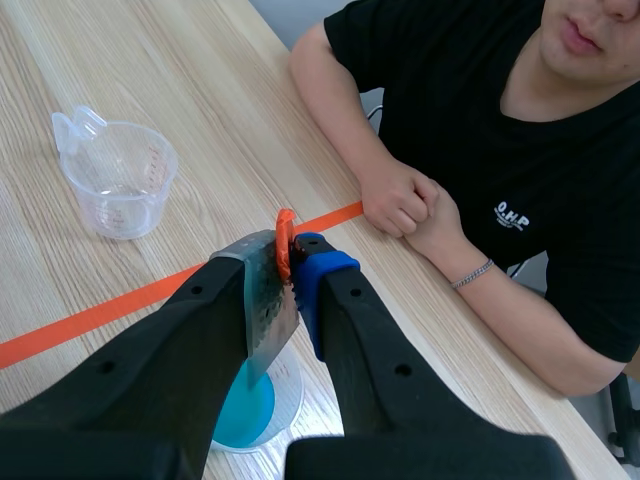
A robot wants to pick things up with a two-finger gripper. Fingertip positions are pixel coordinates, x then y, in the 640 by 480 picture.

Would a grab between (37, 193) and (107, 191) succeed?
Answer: Yes

